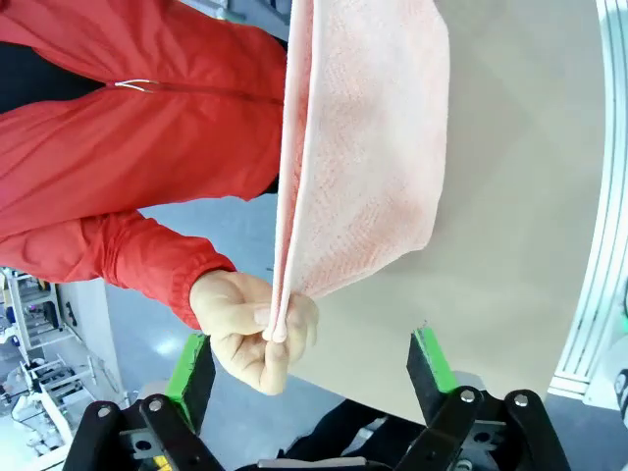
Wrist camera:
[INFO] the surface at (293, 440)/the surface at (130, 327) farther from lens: The surface at (130, 327)
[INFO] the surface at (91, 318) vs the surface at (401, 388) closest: The surface at (401, 388)
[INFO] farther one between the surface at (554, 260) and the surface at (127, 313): The surface at (127, 313)
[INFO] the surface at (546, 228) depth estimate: 0.5 m
